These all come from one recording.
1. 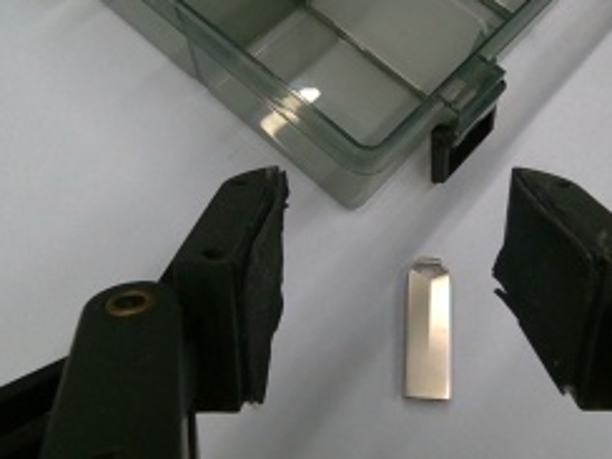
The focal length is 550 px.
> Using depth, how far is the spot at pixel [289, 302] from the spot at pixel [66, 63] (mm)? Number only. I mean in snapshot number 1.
105
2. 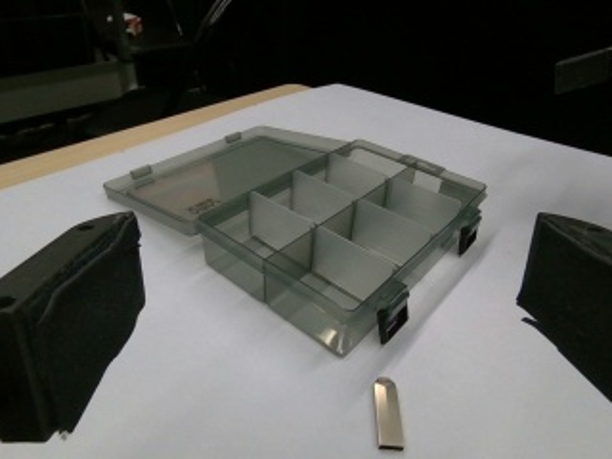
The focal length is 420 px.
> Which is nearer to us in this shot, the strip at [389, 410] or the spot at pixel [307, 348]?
strip at [389, 410]
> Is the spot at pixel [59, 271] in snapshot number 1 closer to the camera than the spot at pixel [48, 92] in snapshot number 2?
Yes.
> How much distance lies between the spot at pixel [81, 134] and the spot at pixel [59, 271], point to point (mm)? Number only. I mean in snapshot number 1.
43
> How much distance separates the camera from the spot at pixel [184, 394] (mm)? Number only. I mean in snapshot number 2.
217
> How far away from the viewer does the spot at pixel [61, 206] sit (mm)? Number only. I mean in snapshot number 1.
161
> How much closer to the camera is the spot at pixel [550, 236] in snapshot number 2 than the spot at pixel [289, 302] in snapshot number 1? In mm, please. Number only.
68
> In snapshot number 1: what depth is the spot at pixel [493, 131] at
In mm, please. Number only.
171
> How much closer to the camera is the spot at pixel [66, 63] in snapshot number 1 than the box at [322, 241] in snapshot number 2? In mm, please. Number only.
102
